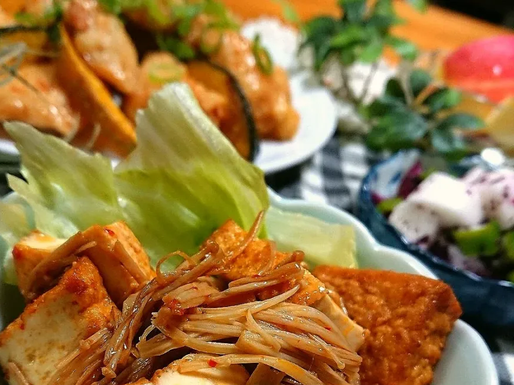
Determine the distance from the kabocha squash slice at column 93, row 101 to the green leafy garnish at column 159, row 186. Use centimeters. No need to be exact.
~9 centimeters
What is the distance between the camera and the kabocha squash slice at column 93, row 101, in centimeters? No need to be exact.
~30 centimeters
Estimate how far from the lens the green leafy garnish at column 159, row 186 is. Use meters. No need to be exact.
~0.23 meters
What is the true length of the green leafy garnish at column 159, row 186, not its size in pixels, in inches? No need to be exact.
~4 inches
